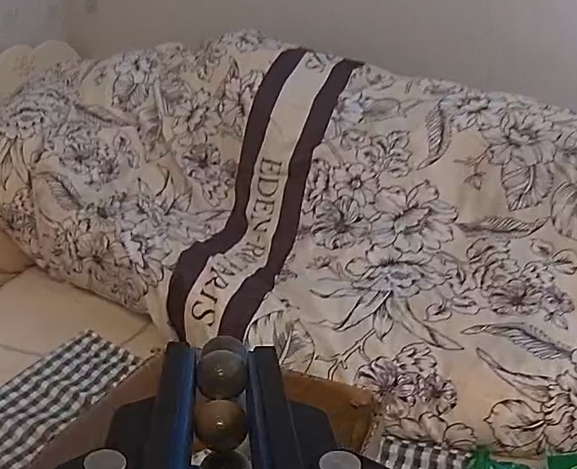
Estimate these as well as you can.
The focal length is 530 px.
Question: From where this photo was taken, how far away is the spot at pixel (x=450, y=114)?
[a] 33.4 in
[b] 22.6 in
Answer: [a]

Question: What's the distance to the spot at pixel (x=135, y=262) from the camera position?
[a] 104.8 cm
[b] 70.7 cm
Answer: [b]

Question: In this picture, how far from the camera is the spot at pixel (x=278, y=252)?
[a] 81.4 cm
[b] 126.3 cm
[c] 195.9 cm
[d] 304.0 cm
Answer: [a]

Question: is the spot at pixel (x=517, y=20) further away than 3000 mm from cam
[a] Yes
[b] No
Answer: [b]

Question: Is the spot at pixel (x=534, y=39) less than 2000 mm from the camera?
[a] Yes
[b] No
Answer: [a]

